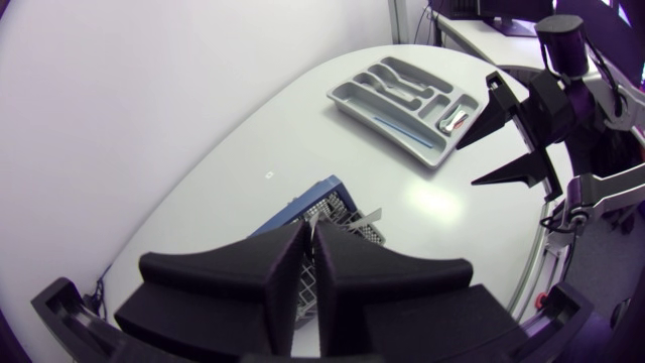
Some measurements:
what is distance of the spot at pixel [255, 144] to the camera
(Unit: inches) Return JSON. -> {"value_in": 26.0}
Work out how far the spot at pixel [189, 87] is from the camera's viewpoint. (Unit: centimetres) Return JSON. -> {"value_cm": 57.9}
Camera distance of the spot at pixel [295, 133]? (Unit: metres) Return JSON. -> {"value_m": 0.639}
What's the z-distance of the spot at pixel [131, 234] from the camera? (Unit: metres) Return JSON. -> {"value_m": 0.592}
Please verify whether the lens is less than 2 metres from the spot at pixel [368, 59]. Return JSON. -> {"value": true}
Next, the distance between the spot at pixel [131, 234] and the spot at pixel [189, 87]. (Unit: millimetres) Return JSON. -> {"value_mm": 551}
